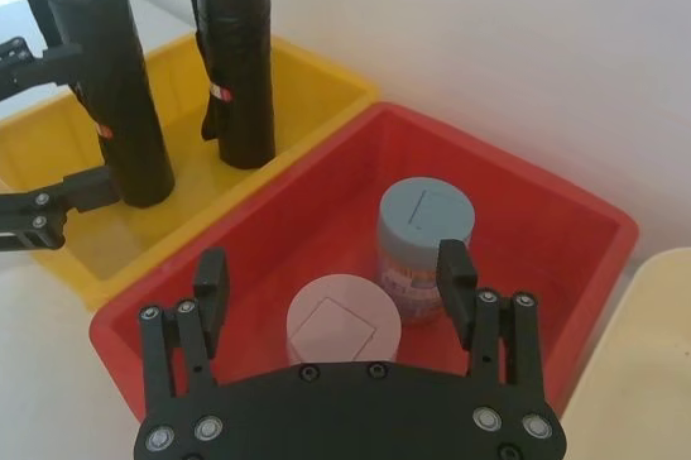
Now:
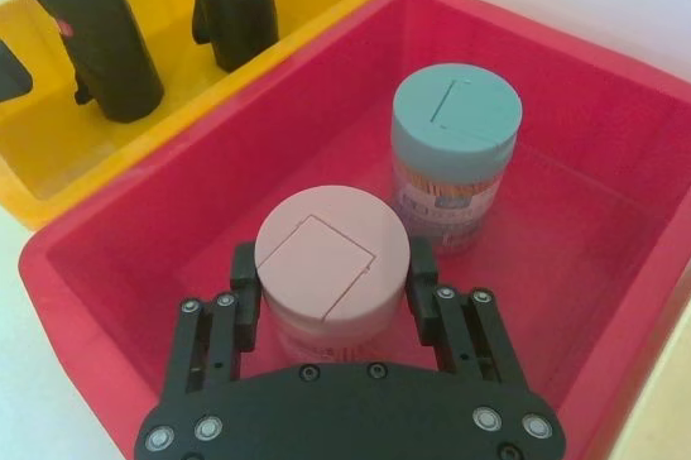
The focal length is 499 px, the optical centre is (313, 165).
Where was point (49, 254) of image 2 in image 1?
[114, 326]
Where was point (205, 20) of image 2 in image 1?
[215, 123]
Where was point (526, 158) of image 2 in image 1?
[478, 246]
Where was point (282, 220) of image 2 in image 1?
[305, 300]
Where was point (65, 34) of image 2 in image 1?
[104, 136]
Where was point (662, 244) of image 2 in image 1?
[575, 317]
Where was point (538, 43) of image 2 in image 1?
[485, 159]
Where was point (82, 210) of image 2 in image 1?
[136, 289]
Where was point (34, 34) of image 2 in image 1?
[67, 130]
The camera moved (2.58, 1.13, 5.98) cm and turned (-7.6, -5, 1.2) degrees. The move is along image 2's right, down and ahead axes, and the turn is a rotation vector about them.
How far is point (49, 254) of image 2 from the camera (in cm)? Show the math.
In image 1: (114, 326)
Lens distortion: small
Corrected for the turn = (114, 326) rotated by (7.6, 5, -1.2) degrees = (171, 255)
Disparity in x = 171 - 49 = 122 px
Pixels from centre = 171 - 313 = -142 px
Depth = (focal length * move right - pixels from centre * move ahead) / disparity = (499 * 2.58 - (-142) * 5.98) / 122 = (1287.42 - (-849.16)) / 122 = 2136.58 / 122 = 17.5 cm
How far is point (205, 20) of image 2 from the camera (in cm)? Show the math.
In image 1: (215, 123)
Lens distortion: small
Corrected for the turn = (215, 123) rotated by (7.6, 5, -1.2) degrees = (257, 58)
Disparity in x = 257 - 205 = 52 px
Pixels from centre = 257 - 313 = -56 px
Depth = (focal length * move right - pixels from centre * move ahead) / disparity = (499 * 2.58 - (-56) * 5.98) / 52 = (1287.42 - (-334.88)) / 52 = 1622.3 / 52 = 31.2 cm
